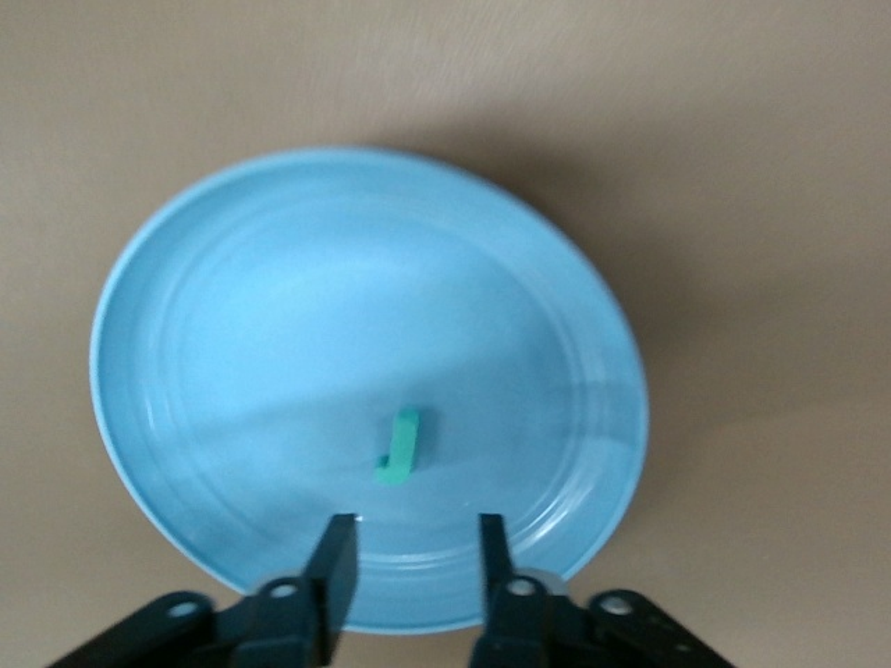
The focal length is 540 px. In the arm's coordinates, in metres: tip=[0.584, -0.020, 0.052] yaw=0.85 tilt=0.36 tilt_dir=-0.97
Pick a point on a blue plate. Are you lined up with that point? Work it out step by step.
Blue plate: pixel (316, 292)
Where the gripper would land: (434, 446)
Error right in the picture: about -0.041 m
Error up in the picture: about 0.061 m
Picture right, in the arm's axes = (cos(yaw), sin(yaw)) = (cos(0.85), sin(0.85)) = (0.660, 0.751)
Picture up, in the arm's axes = (-sin(yaw), cos(yaw)) = (-0.751, 0.660)
Move = error right * picture right + error up * picture up = -0.041 * (0.660, 0.751) + 0.061 * (-0.751, 0.660) = (-0.073, 0.009) m
Target = tip + move = (0.584, -0.020) + (-0.073, 0.009) = (0.511, -0.011) m
Distance to move = sqrt((-0.073)^2 + 0.009^2) = 0.074 m
Lined up (within 0.02 m)? 0.074 >= 0.02, so no
